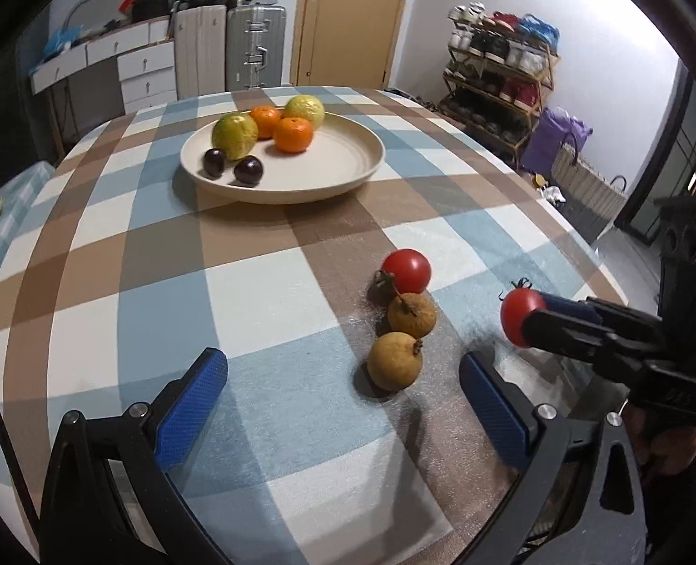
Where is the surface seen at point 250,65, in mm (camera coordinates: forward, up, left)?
(1173, 1242, 560)

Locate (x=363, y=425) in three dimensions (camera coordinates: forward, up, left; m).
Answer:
(0.121, -0.069, -0.008)

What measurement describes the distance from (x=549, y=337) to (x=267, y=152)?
0.28 meters

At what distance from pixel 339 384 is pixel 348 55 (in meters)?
2.56

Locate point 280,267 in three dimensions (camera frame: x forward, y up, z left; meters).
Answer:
(0.173, 0.009, 0.042)

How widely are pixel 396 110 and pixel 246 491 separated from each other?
553mm

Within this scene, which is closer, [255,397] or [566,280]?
[255,397]

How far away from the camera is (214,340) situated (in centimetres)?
13.5

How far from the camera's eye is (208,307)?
0.15 m

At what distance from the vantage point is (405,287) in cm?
15.5

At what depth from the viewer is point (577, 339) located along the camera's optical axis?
95mm

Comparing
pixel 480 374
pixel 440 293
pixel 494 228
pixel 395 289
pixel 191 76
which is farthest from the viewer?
pixel 191 76

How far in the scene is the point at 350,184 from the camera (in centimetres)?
20.1

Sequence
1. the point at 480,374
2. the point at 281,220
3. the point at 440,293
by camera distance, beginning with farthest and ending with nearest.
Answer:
the point at 281,220 > the point at 440,293 > the point at 480,374

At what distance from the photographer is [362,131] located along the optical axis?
0.28 meters

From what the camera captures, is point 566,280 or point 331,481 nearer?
point 331,481

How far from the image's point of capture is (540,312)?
112 mm

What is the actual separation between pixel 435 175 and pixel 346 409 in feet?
0.86

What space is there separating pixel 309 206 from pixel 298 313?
0.10m

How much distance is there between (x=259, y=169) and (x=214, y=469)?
0.21 metres

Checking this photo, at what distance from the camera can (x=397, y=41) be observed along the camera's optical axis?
1773mm

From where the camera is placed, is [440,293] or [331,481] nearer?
[331,481]

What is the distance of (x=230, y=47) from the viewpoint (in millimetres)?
1044
